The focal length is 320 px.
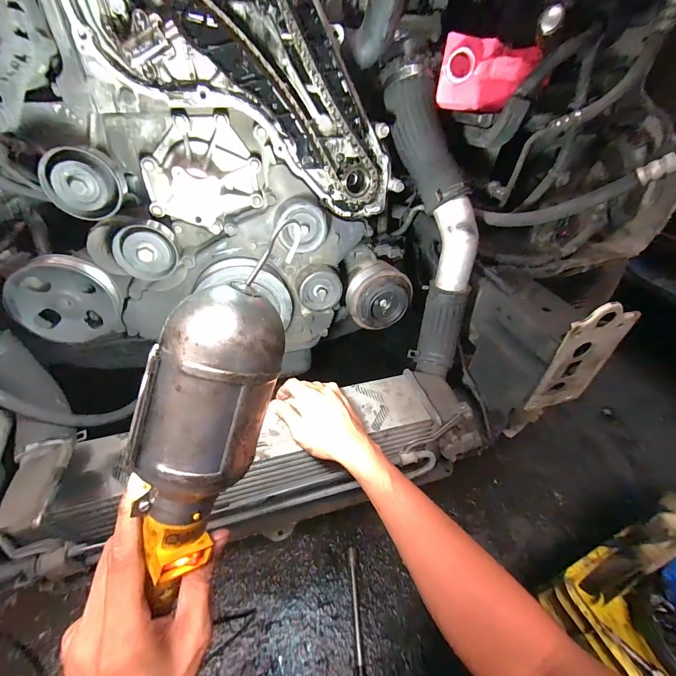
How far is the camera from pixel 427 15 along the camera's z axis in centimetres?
42.7

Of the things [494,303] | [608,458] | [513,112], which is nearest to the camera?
[513,112]

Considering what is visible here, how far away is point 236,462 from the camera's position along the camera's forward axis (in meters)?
0.199

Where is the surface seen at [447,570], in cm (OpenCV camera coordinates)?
(11.0, 23.4, 31.9)

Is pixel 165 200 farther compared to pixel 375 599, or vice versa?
pixel 375 599

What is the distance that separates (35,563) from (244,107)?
578mm

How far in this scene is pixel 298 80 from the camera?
40.4cm

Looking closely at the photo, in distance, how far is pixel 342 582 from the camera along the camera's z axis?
29.07 inches

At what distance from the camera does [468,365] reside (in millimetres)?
626

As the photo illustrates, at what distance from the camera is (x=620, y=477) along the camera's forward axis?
986mm

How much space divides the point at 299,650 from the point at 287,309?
2.303ft

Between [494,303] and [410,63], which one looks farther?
[494,303]

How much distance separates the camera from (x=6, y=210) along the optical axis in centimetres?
50.6

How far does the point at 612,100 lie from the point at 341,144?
1.119 feet

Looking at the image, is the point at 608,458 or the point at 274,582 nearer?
the point at 274,582

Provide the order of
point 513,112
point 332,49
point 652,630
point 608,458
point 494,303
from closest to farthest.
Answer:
point 332,49 < point 513,112 < point 494,303 < point 652,630 < point 608,458

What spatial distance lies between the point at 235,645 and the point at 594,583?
83.7 centimetres

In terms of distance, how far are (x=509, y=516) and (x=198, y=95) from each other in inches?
44.59

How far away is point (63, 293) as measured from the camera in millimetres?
435

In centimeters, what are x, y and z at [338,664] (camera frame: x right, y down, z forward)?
(0.2, 65.5, 63.9)

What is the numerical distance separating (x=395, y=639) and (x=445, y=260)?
0.788m

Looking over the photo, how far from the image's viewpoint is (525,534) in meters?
0.862

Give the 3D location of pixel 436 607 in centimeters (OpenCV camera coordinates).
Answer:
(9.8, 26.8, 31.7)
